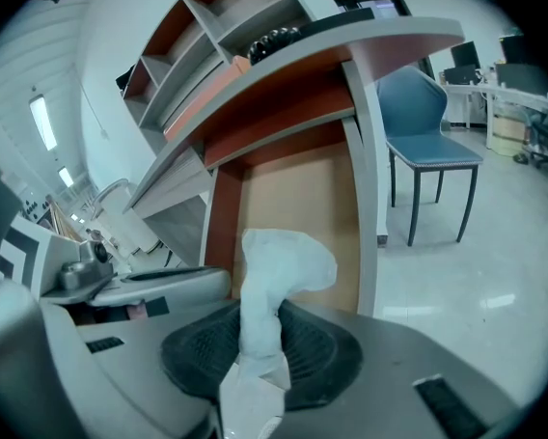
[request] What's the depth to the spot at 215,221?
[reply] 197mm.
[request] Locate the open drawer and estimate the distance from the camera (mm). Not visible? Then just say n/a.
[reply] 290,201, 197mm
